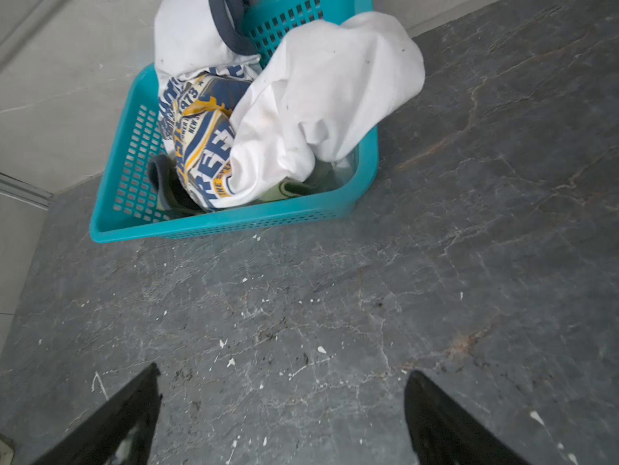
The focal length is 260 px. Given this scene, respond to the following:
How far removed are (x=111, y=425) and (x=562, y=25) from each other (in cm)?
43.3

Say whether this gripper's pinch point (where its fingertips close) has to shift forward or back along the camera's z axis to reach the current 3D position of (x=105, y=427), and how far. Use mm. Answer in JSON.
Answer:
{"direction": "back", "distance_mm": 32}

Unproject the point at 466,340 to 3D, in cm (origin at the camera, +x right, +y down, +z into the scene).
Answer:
(12.6, 8.3, 22.7)

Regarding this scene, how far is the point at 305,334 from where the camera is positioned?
273 millimetres

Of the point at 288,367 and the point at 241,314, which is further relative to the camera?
the point at 241,314

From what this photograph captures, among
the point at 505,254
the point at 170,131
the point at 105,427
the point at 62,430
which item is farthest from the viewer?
the point at 62,430

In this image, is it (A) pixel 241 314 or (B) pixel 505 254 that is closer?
(B) pixel 505 254

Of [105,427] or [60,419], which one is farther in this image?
[60,419]

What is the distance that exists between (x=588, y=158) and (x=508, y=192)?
0.06 metres

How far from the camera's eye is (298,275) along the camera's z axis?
0.30 meters

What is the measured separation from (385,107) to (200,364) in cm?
32.0

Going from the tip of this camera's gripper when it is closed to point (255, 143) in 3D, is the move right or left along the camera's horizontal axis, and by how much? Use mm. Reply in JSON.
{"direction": "left", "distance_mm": 35}

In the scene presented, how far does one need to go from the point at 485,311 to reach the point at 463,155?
138mm

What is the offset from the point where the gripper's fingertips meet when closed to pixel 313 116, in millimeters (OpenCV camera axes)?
(12, -119, 73)

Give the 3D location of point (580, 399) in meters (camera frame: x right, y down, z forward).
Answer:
(0.182, 0.106, 0.197)

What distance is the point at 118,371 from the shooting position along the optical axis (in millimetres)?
350

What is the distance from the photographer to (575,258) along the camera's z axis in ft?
0.72

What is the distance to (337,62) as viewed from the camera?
0.17 m

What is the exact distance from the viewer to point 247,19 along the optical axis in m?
0.31

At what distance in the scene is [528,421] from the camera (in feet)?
0.66

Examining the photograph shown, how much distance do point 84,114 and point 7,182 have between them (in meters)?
0.37

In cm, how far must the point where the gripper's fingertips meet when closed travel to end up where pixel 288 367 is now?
19.3

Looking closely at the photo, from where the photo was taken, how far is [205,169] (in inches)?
8.81

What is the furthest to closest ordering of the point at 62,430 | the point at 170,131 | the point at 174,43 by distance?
the point at 62,430, the point at 170,131, the point at 174,43

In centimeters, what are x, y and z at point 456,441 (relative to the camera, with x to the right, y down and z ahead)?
(3.7, 4.9, 7.0)

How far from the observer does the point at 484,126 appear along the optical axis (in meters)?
0.27

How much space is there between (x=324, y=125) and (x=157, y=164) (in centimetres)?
22.4
